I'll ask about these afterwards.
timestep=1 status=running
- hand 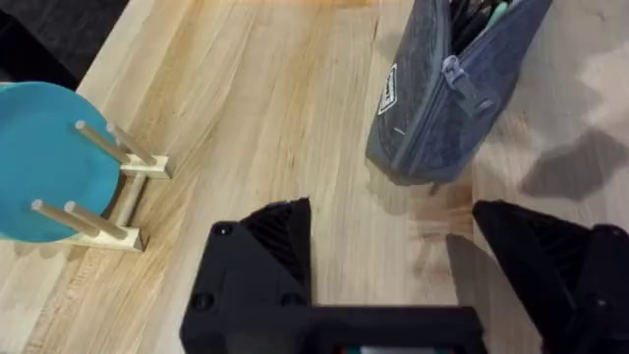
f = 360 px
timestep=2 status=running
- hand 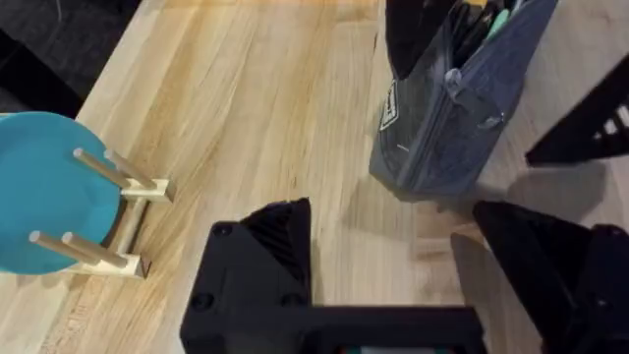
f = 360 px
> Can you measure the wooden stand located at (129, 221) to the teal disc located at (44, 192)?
About 65 mm
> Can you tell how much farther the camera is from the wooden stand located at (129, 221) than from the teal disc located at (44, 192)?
About 46 mm
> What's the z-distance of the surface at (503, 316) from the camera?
About 228 mm
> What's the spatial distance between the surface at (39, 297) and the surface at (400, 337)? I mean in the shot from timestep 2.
About 316 mm
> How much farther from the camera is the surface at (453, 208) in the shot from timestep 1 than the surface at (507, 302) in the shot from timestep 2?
40 mm
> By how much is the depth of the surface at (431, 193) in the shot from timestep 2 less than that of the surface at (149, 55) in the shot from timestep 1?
141 mm
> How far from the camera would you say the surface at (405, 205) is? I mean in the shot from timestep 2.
About 276 mm
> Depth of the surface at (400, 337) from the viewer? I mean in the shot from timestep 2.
About 100 mm
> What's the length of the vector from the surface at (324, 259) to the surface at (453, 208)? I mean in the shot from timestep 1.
About 105 mm
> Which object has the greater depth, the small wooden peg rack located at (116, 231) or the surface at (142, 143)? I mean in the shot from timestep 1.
The surface at (142, 143)
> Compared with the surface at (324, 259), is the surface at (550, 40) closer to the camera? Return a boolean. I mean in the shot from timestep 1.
False
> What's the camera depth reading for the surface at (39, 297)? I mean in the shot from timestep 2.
About 291 mm
